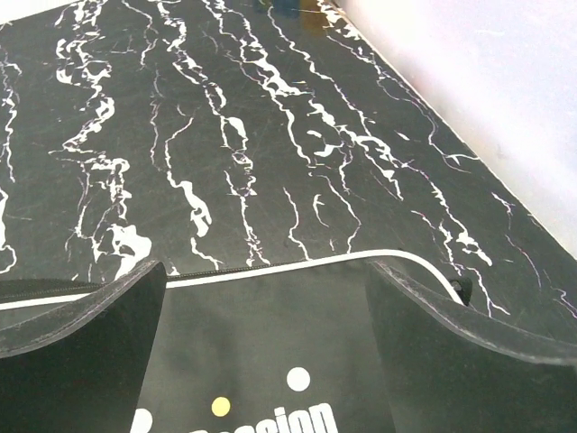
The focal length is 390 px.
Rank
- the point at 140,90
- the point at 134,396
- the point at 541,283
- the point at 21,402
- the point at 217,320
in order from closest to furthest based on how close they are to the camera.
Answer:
the point at 21,402 → the point at 134,396 → the point at 217,320 → the point at 541,283 → the point at 140,90

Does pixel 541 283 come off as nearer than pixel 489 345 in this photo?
No

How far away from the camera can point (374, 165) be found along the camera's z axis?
29.7 centimetres

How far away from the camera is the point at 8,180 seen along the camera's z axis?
0.305 meters

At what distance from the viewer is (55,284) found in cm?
25.4

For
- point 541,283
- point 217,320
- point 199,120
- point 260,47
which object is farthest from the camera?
point 260,47

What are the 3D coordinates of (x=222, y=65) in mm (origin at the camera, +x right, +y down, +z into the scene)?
(-63, -144, 368)

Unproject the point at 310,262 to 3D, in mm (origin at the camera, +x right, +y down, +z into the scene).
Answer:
(12, 26, 221)

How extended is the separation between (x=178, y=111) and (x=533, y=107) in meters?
0.273

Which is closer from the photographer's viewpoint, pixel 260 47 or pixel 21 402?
pixel 21 402

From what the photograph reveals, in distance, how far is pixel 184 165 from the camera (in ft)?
1.000

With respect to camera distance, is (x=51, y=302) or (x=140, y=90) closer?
(x=51, y=302)

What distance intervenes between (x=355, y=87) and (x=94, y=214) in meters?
0.239

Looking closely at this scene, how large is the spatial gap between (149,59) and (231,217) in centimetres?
21.0

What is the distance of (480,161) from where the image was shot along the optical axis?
0.295 meters

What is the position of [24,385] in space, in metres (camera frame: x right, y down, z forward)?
(-0.044, 0.028, 0.062)

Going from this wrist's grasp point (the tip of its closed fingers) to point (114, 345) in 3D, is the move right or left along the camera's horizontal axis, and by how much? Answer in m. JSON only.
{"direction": "left", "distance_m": 0.036}

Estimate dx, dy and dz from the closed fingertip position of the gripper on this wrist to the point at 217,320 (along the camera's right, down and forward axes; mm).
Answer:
(-28, 33, 55)

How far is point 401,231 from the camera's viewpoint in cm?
26.7

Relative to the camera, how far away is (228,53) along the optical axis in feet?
1.240

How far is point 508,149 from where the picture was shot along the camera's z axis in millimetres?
308

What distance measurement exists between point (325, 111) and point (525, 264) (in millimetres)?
184

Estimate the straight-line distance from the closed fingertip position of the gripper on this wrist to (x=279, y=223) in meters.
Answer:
0.126

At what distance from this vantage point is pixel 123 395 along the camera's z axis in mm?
105

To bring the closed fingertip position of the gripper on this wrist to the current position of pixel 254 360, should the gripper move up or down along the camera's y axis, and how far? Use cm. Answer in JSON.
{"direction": "down", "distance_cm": 5.0}

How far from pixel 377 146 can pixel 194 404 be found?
0.728 feet

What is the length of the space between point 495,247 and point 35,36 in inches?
19.30
